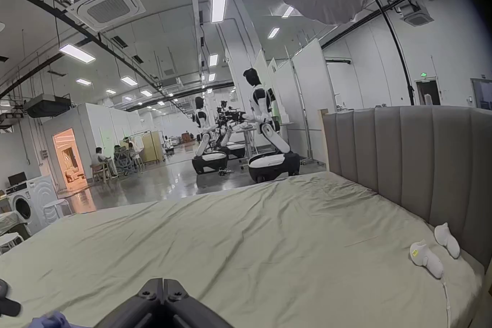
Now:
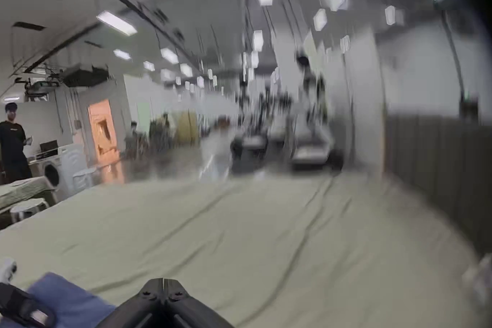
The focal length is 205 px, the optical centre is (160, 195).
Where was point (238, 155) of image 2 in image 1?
[200, 170]
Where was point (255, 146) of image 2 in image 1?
[216, 160]
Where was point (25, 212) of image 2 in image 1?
[2, 247]
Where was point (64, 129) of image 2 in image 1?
[31, 160]
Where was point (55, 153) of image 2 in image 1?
[24, 186]
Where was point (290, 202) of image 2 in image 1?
[234, 213]
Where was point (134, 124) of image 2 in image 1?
[98, 149]
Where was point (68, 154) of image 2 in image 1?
[37, 187]
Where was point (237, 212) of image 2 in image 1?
[185, 228]
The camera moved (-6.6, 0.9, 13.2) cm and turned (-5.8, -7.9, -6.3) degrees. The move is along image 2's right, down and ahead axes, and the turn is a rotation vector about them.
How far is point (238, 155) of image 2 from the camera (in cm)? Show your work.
Same point in image 1: (200, 170)
Lens distortion: small
Without the rotation = (200, 170) rotated by (5.8, 7.9, 6.3) degrees = (235, 154)
Disparity in x = 235 - 238 = -3 px, too small to triangulate
Depth: about 378.8 cm
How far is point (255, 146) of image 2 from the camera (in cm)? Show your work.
Same point in image 1: (216, 160)
Lens distortion: too large to triangulate
Depth: about 358.4 cm
